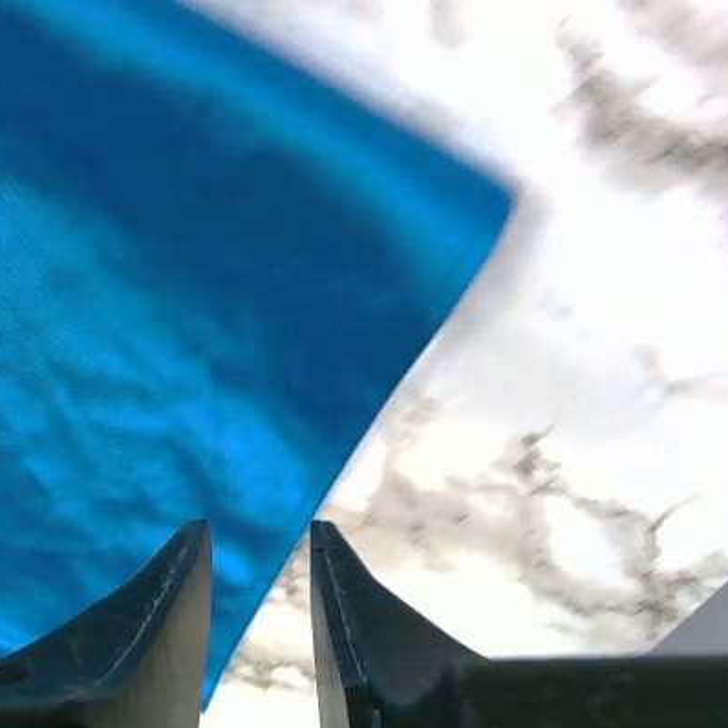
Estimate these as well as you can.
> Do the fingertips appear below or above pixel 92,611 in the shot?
above
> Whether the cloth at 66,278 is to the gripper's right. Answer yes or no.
no
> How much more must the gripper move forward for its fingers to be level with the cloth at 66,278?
3 inches
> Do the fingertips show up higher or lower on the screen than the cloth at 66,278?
lower
